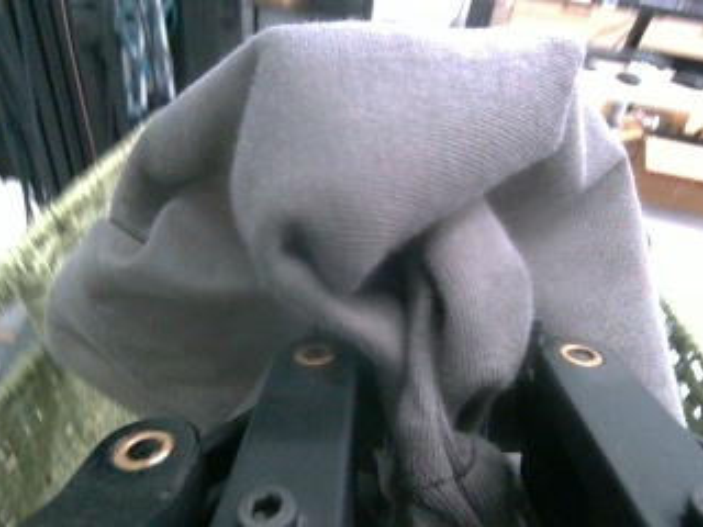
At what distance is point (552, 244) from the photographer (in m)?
0.089

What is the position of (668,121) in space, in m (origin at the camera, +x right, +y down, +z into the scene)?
(1.459, -0.651, 2.119)

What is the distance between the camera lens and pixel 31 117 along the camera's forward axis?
82.4cm

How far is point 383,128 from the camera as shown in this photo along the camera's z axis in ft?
0.228

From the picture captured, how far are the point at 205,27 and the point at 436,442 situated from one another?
2.224 m

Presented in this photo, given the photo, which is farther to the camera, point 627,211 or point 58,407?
point 58,407

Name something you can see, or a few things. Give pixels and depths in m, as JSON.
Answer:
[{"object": "grey cloth", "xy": [376, 209], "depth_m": 0.070}]

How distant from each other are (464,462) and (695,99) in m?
1.532

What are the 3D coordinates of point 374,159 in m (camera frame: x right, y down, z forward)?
(0.003, -0.015, 0.069)

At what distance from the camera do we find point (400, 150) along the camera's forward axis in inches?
2.73

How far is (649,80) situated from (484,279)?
158.5 centimetres

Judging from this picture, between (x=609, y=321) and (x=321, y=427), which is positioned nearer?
(x=321, y=427)

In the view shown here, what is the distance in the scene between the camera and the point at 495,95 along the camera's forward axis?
0.236 ft

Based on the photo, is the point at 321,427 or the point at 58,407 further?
the point at 58,407

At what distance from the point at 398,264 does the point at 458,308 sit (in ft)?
0.041

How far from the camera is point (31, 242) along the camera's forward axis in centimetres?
18.9

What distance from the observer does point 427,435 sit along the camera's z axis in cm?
7.1

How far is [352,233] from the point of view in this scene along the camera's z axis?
0.070m
